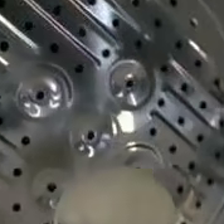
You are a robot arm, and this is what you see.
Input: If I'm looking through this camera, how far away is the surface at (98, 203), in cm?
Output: 22.4cm
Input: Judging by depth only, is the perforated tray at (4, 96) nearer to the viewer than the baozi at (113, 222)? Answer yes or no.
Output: no
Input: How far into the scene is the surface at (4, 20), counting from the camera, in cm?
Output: 29.8cm
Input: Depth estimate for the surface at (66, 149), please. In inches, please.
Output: 12.6in
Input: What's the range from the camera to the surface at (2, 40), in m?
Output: 0.300m
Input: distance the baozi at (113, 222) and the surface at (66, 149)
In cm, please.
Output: 11.2cm
